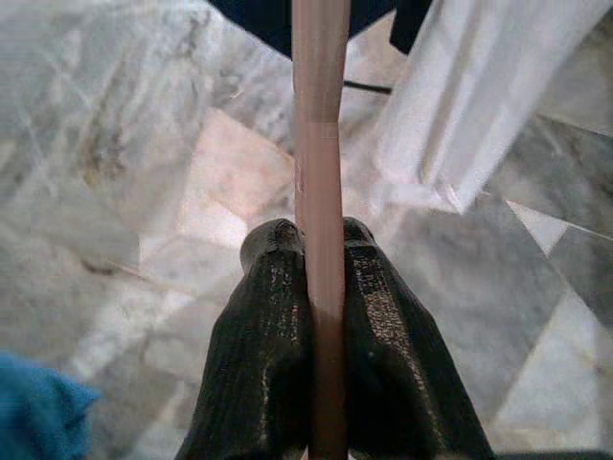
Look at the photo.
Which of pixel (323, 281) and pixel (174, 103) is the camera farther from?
Pixel (174, 103)
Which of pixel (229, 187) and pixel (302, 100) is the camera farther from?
Pixel (229, 187)
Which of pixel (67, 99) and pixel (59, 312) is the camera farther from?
Pixel (67, 99)
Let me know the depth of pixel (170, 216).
Approximately 88.6 centimetres
